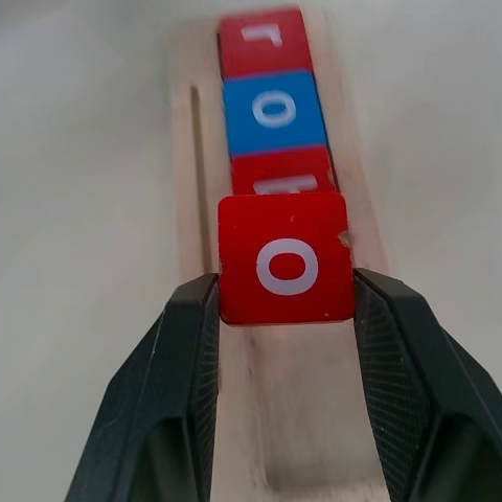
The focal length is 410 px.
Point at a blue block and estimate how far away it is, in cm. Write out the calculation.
Pixel: (272, 110)
Edge pixels: (226, 118), (319, 106)
Apparent span = √((319 - 226)² + (118 - 106)²) = 94 px
Physical span ≈ 3.2 cm
Distance = focal length · physical span / apparent span = 410 · 3.2 / 94 = 14.0 cm
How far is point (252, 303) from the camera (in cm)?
9.6
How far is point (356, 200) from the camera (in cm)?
14.5
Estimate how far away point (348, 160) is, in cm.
15.2
